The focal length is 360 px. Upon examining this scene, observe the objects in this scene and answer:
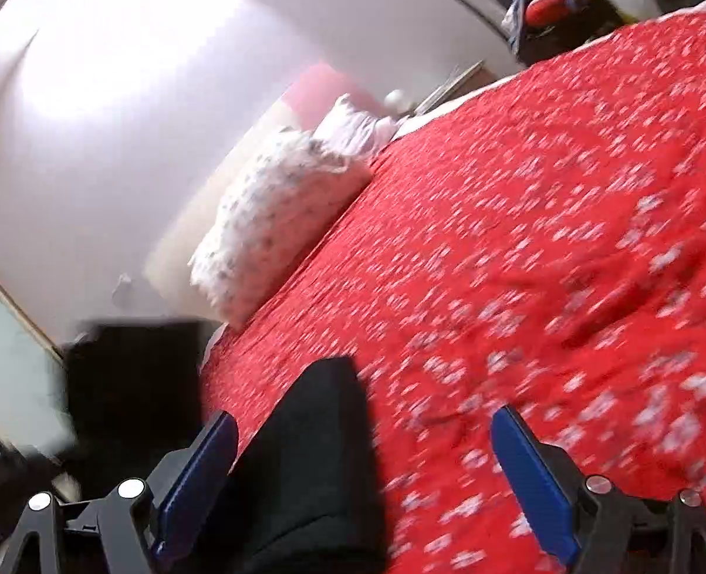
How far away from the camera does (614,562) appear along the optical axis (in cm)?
3.7

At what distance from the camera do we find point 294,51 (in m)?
1.665

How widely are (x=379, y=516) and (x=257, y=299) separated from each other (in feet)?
3.473

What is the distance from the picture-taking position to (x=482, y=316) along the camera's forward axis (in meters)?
0.209

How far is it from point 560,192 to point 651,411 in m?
0.210

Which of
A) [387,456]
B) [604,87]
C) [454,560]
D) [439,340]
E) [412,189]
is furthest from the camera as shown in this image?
[412,189]

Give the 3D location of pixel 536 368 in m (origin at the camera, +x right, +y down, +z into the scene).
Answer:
(0.078, 0.034, 0.137)

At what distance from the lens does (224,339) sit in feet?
4.822

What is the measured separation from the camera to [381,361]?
0.291 metres

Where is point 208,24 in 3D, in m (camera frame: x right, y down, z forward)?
(-0.847, -1.548, 1.583)

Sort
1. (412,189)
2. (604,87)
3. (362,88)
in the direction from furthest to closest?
(362,88) > (412,189) > (604,87)

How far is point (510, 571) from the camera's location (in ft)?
0.249

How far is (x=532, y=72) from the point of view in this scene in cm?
51.7

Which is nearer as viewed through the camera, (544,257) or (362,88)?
(544,257)

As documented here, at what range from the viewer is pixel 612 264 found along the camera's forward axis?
0.458ft

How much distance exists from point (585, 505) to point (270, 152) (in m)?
1.235

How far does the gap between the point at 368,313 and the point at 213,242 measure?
0.995 m

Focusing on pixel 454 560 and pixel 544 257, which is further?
pixel 544 257

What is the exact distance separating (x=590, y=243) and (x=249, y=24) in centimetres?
219.1

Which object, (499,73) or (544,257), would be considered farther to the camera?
(499,73)

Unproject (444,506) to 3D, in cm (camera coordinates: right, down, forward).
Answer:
(3.7, 9.0, 12.6)

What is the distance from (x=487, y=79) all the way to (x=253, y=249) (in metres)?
1.363

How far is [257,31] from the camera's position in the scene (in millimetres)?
1622
